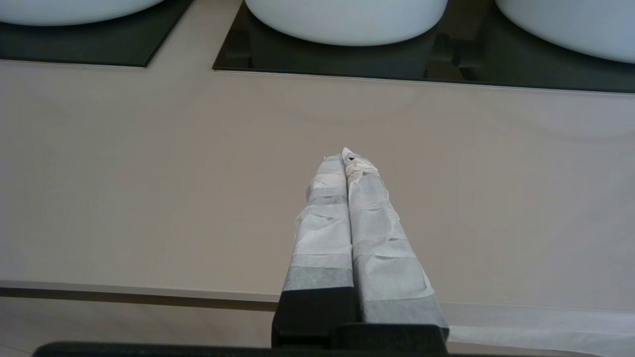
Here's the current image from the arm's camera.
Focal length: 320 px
Input: From where the camera stands, is the point at (439, 201) or the point at (107, 331) closer?
Output: the point at (107, 331)
Input: Does the camera see the point at (378, 51) from a shorter distance than the point at (218, 125)? Write 1 for yes and 0 for no.
Output: 0
Input: In this picture, how far from the camera is the point at (535, 110)?
Output: 35.3 cm
Input: farther from camera: the point at (611, 230) or the point at (483, 333)?
Output: the point at (611, 230)
Input: How distant is the point at (107, 331) from the point at (483, 333)?
Output: 26.2 cm
